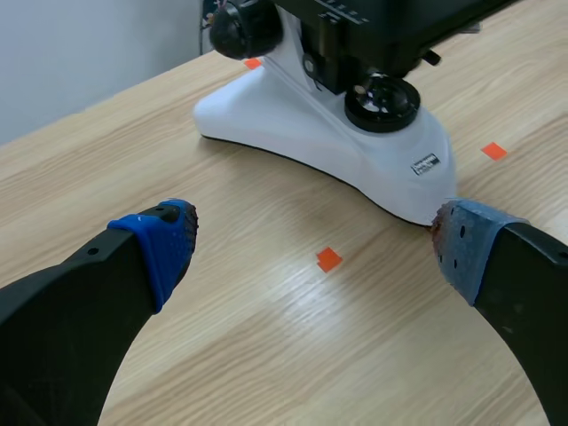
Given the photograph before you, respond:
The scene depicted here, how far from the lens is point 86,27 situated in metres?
1.133

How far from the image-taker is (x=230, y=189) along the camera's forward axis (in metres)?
0.372

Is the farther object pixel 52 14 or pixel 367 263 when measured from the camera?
pixel 52 14

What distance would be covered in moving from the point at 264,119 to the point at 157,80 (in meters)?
0.251

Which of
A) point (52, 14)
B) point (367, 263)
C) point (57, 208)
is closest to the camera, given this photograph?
point (367, 263)

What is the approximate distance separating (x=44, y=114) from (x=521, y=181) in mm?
1335

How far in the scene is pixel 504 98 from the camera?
1.327 feet

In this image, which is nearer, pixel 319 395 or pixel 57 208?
pixel 319 395

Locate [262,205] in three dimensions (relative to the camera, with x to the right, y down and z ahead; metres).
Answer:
(-0.025, -0.014, 0.356)

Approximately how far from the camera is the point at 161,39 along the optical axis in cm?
135.3

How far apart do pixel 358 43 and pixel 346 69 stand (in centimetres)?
11.3

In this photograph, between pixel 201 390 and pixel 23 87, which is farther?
pixel 23 87

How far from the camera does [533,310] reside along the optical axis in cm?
8.3

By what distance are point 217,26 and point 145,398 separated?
31.0 centimetres

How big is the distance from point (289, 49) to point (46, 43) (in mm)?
1133

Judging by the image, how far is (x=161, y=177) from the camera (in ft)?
1.291

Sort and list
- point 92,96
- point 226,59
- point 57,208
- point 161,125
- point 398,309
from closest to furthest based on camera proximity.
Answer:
point 398,309, point 57,208, point 161,125, point 226,59, point 92,96

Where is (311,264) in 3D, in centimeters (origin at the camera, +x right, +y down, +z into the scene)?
(2.2, 4.1, 31.3)

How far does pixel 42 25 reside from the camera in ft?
3.438

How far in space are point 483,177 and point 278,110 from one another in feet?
0.704

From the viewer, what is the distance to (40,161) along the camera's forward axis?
0.433 m

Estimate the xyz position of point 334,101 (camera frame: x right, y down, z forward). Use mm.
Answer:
(43, -108, 318)

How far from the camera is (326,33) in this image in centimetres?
19.3
